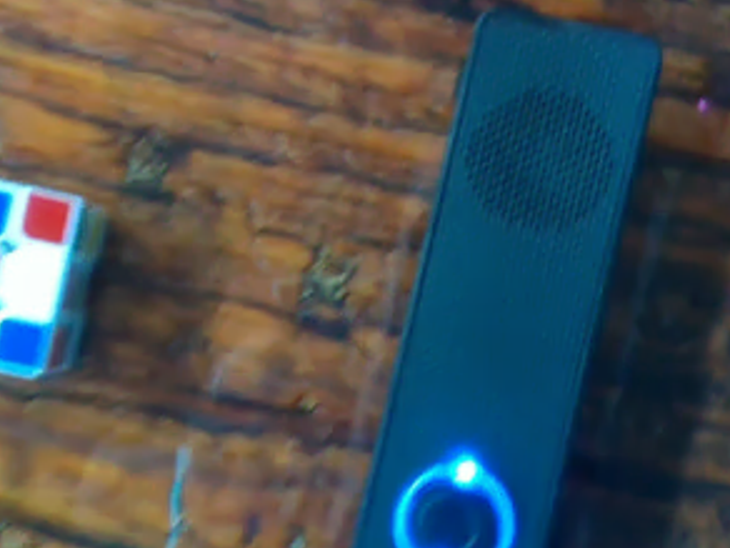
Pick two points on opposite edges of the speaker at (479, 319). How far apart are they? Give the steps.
True size ≈ 5.6 cm
Endpoints: (414, 304), (592, 345)
Apparent size = √((592 − 414)² + (345 − 304)²) = 183 px
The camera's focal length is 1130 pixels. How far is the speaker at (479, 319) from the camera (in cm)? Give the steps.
Distance from the camera = focal length × true size ÷ apparent size = 1130 × 5.6 ÷ 183 = 34.6 cm
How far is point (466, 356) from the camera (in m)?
0.351
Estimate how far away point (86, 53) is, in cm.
40.1
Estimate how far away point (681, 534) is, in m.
0.413
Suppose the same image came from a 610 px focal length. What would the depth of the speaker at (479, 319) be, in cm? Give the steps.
Distance from the camera = focal length × true size ÷ apparent size = 610 × 5.6 ÷ 183 = 18.7 cm
